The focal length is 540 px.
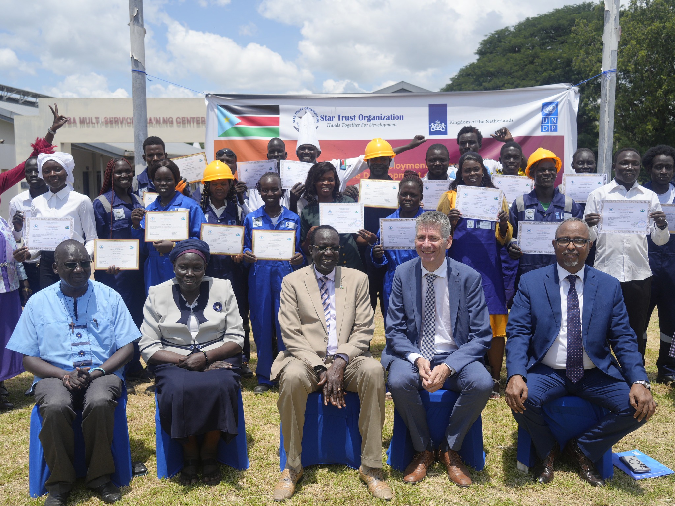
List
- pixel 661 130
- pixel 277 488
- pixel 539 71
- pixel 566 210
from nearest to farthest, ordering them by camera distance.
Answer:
1. pixel 277 488
2. pixel 566 210
3. pixel 661 130
4. pixel 539 71

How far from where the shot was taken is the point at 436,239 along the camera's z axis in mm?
4480

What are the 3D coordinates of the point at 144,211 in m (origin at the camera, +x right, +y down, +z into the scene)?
(-2.17, -0.46, 6.06)

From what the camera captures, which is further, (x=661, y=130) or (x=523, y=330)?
(x=661, y=130)

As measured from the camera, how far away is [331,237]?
4.72 metres

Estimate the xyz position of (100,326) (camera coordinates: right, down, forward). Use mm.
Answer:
(-1876, 585, 4266)

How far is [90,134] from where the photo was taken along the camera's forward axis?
2677 centimetres

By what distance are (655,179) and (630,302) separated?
1.42 metres

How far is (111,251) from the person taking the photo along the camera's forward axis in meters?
5.71

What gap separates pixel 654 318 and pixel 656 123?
42.9 feet

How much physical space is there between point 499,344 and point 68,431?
14.0ft

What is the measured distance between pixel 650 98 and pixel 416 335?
19.6m

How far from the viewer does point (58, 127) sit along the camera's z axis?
6.92 m

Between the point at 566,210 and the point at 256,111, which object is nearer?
the point at 566,210

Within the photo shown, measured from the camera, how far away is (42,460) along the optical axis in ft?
13.1

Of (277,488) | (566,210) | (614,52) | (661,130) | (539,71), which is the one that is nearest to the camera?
(277,488)

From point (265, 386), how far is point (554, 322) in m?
3.28

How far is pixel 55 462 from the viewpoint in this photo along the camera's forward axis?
12.5 feet

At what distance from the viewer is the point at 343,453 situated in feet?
14.3

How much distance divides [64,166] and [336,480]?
4436 mm

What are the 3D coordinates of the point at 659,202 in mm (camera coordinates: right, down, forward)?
(3453, -539, 5793)

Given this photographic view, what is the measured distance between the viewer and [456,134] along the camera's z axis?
31.7 feet

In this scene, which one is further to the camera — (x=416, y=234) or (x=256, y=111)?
(x=256, y=111)
